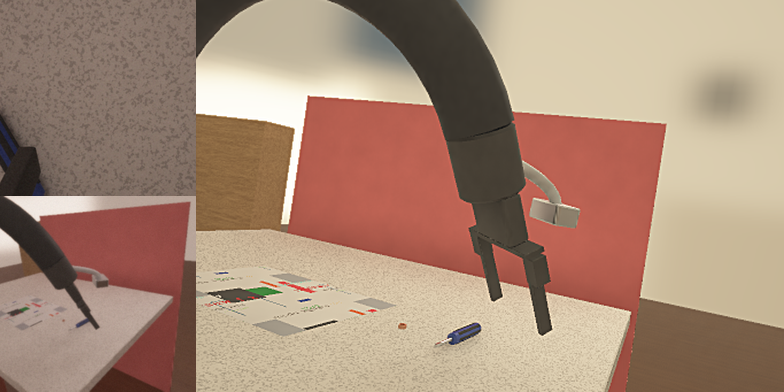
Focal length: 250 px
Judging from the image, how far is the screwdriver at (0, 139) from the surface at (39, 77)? 4.7cm
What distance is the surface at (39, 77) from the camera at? 17.5cm
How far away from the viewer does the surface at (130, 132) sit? 16.5cm
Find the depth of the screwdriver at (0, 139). 16.5cm
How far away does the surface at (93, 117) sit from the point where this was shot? 16.9cm
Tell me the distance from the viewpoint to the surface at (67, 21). 17.1cm
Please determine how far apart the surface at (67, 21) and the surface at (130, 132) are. 8.5cm
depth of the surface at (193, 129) 15.8cm
